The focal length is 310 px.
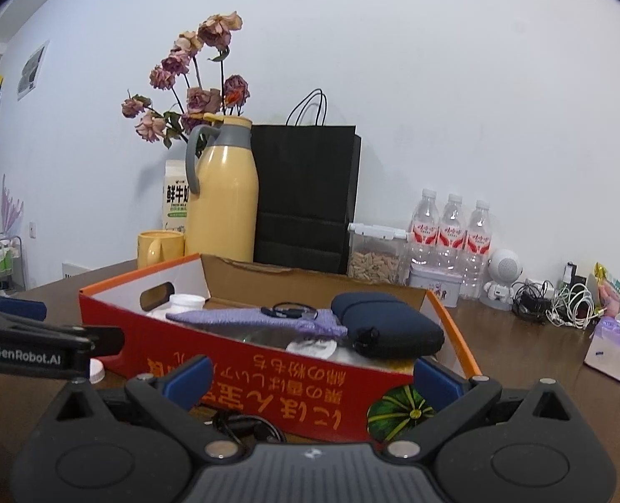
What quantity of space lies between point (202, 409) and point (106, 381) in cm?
9.7

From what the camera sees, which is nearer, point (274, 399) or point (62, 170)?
point (274, 399)

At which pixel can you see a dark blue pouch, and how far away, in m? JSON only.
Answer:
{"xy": [386, 323], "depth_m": 0.207}

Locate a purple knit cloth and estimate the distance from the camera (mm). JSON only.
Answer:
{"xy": [263, 319], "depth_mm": 231}

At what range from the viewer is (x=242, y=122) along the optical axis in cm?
55.5

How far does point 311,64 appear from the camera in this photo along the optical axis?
71.2 centimetres

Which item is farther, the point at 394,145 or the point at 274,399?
the point at 394,145

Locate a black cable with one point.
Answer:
(246,428)

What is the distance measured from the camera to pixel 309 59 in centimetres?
71.2

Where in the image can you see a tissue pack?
(613,350)

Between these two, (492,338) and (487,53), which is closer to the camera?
(492,338)

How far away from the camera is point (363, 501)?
38 mm

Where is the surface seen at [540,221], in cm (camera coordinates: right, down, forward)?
(56.2, -9.1, 60.6)

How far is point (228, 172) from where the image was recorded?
0.543 meters

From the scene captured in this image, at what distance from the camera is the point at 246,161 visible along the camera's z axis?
56.6 cm

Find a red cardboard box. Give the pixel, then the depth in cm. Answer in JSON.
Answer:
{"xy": [246, 367], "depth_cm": 18.9}

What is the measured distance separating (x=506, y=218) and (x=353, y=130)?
414mm

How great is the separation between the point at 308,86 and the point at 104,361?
74.7cm

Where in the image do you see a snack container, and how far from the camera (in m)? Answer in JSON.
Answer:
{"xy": [374, 255], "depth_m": 0.596}

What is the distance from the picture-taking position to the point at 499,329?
46.5 centimetres

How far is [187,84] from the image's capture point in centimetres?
79.6

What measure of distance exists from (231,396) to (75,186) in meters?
1.298

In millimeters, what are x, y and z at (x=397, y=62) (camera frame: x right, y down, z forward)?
(214, -482, 655)
